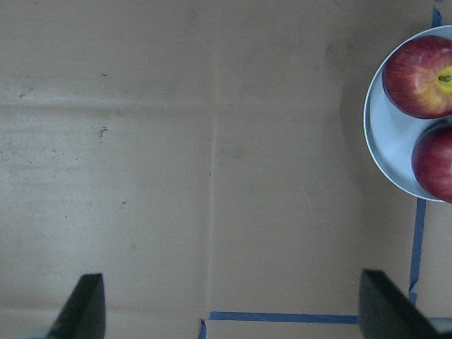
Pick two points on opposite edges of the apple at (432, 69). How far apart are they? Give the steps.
Physical size ≈ 7.7 cm
Opposite edges: (410, 114), (448, 38)
Size in pixels = √((448 - 410)² + (114 - 38)²) = 85 px
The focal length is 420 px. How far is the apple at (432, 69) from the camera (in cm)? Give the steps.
Depth = focal length × physical size / size in pixels = 420 × 7.7 / 85 = 38.0 cm
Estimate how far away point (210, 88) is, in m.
0.449
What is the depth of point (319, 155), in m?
0.456
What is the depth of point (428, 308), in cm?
47.4
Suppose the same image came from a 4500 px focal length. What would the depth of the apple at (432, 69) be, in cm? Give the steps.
Depth = focal length × physical size / size in pixels = 4500 × 7.7 / 85 = 407.6 cm
